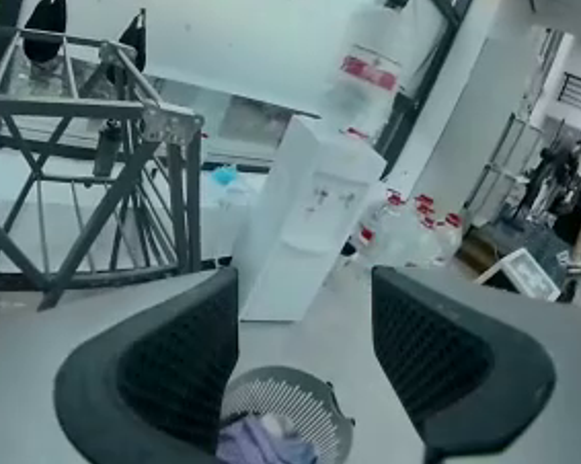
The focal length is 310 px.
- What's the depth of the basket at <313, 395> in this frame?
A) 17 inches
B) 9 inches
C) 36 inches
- C
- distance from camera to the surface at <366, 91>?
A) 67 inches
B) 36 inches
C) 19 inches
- B
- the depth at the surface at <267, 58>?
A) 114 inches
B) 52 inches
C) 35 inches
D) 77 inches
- B
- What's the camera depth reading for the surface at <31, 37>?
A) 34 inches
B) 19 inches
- B
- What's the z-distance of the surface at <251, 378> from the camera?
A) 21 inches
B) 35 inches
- B
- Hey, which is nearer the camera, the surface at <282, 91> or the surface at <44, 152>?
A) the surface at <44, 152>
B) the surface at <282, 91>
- A
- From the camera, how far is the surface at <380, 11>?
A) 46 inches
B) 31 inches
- B
